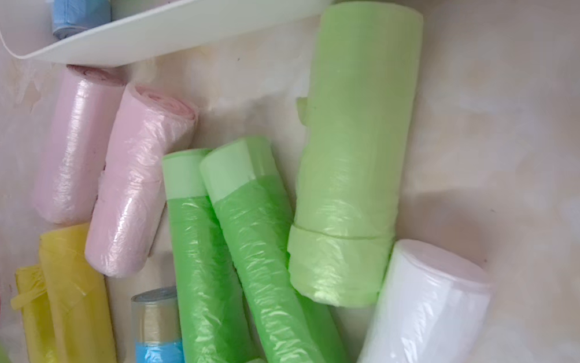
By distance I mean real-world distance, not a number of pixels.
(1) How far is the spot at pixel 566,15 to the spot at pixel 358,291?
Solution: 14.8 cm.
(2) Which one is less deep in the scene, the spot at pixel 3,76 or the spot at pixel 161,217?
Solution: The spot at pixel 161,217.
(3) For this photo, is the spot at pixel 552,197 or the spot at pixel 268,319 closer to the camera?
Solution: The spot at pixel 552,197.
(4) Please determine how far apart the spot at pixel 161,217 and the spot at pixel 3,76 are.
Solution: 31.3 cm.
